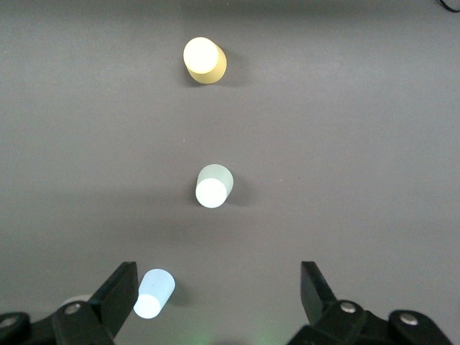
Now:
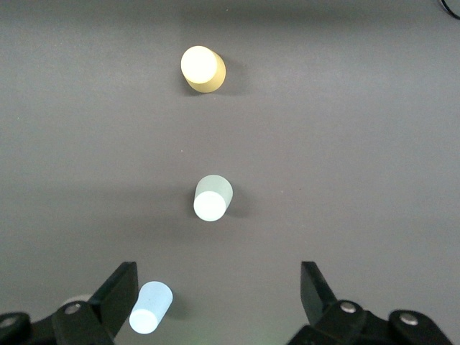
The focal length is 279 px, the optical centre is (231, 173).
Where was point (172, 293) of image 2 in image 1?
[175, 280]
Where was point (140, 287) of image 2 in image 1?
[143, 274]
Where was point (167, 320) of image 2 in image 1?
[169, 307]
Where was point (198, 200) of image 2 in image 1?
[199, 187]
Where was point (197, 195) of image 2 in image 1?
[199, 181]
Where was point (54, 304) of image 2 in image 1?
[60, 291]
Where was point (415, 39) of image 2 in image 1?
[410, 31]
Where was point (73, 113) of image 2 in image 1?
[79, 104]
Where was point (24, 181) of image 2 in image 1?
[31, 171]
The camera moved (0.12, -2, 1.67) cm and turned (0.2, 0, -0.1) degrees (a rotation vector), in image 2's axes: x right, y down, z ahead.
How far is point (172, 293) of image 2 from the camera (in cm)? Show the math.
Same point in image 1: (175, 280)
Lens distortion: small
With the camera's turn undone = (175, 280) rotated by (-0.2, 0, 0.1) degrees = (175, 281)
Shift in y = 281 − 293 = -12 px
Pixels from centre = 281 − 173 = 108 px
Depth = (focal length × move down − pixels from centre × move ahead) / shift = (279 × (-2) − 108 × 1.67) / (-12) = (-558 − 180.36) / (-12) = -738.36 / (-12) = 61.5 cm
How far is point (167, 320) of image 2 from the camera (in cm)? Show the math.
Same point in image 1: (169, 307)
Lens distortion: small
With the camera's turn undone = (169, 307) rotated by (-0.2, 0, 0.1) degrees = (169, 308)
Shift in y = 308 − 320 = -12 px
Pixels from centre = 308 − 173 = 135 px
Depth = (focal length × move down − pixels from centre × move ahead) / shift = (279 × (-2) − 135 × 1.67) / (-12) = (-558 − 225.45) / (-12) = -783.45 / (-12) = 65.3 cm
